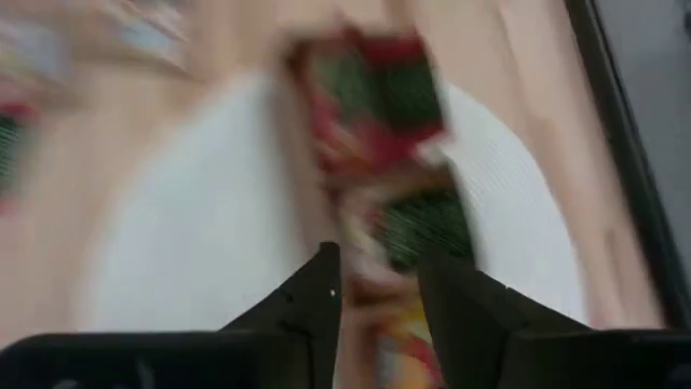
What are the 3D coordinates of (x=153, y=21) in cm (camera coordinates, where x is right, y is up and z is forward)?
(-12.4, 11.2, 22.2)

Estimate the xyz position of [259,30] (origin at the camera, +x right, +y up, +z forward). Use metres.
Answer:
(-0.062, 0.116, 0.245)

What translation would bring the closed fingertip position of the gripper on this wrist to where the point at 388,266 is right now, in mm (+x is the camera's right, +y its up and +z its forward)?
(9, -15, 62)

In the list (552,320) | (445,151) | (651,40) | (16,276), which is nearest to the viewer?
(552,320)

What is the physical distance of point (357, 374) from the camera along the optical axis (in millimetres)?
182

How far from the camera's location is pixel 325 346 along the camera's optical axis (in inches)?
2.98

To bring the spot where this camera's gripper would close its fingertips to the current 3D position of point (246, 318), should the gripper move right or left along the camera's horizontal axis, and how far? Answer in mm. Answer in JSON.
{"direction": "left", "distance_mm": 29}

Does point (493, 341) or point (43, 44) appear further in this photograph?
point (43, 44)

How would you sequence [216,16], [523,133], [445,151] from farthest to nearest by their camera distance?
1. [523,133]
2. [445,151]
3. [216,16]

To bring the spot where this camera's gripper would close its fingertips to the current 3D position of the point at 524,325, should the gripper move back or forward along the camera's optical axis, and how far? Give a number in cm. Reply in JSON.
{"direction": "back", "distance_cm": 5.0}

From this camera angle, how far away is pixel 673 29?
386 mm

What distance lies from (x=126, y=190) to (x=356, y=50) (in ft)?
0.50

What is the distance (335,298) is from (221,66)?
20.1 cm

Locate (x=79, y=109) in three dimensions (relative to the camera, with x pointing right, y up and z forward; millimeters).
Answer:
(-155, 50, 200)

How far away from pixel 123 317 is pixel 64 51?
0.16 metres

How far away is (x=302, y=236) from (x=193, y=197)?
2.76 inches

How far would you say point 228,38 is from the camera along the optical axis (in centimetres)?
23.7

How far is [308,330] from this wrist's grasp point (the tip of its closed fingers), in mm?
53

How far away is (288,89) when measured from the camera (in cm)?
24.0

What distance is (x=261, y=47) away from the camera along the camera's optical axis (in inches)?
9.59

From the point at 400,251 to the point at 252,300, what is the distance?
0.10 metres

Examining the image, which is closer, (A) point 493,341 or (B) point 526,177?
(A) point 493,341

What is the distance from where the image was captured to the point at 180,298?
0.660 feet

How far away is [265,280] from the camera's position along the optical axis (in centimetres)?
21.8

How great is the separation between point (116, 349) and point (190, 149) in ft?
0.66

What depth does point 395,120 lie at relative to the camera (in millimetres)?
180

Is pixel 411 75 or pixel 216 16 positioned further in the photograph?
pixel 216 16
